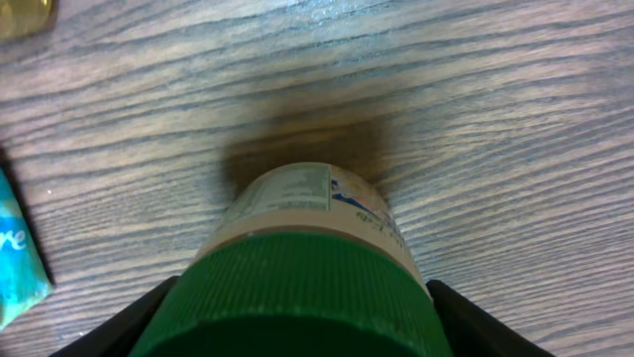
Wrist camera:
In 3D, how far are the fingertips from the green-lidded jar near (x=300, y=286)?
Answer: 1.6in
